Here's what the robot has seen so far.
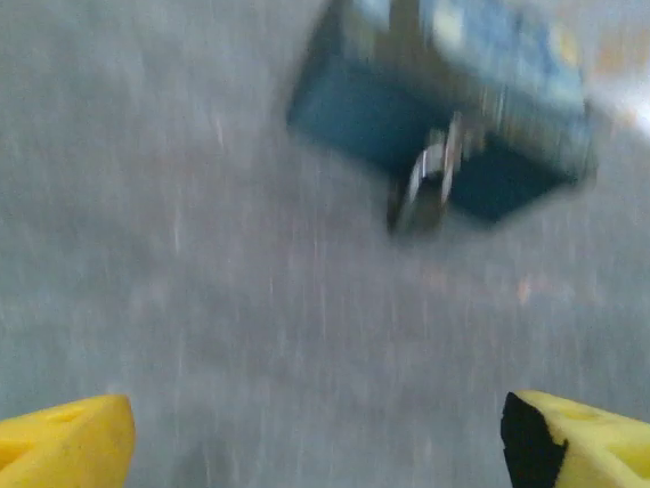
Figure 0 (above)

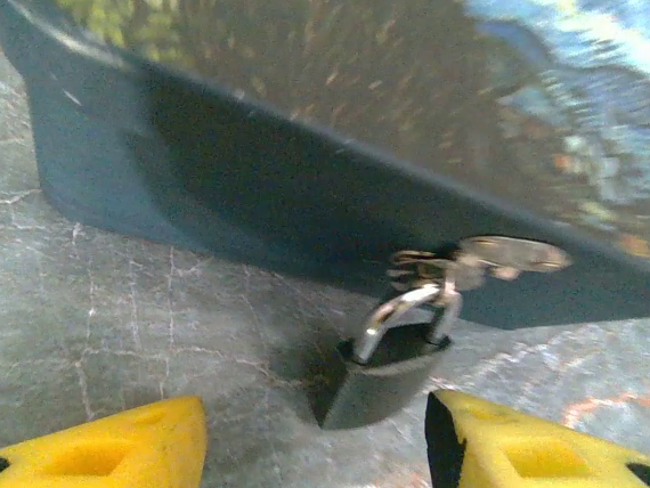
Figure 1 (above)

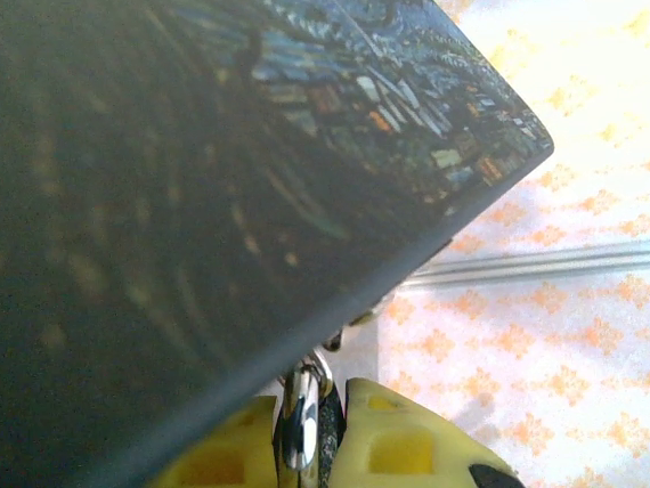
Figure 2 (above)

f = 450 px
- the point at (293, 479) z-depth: 6.3 centimetres.
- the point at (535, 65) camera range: 47.3 centimetres.
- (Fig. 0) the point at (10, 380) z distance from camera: 16.2 centimetres.
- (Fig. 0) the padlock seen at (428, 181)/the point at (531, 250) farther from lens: The point at (531, 250).
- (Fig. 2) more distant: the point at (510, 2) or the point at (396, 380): The point at (396, 380).
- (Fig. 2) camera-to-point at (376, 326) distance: 82.7 centimetres.
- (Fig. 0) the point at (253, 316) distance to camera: 21.6 centimetres.
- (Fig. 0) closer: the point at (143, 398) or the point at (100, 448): The point at (100, 448).
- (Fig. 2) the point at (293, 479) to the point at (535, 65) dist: 51.5 centimetres.
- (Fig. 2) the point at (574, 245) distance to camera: 75.0 centimetres.
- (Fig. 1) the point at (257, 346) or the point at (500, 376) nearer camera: The point at (257, 346).
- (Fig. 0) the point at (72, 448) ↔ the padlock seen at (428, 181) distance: 22.7 centimetres.
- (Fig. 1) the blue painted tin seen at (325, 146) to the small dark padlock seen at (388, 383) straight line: 6.9 centimetres.
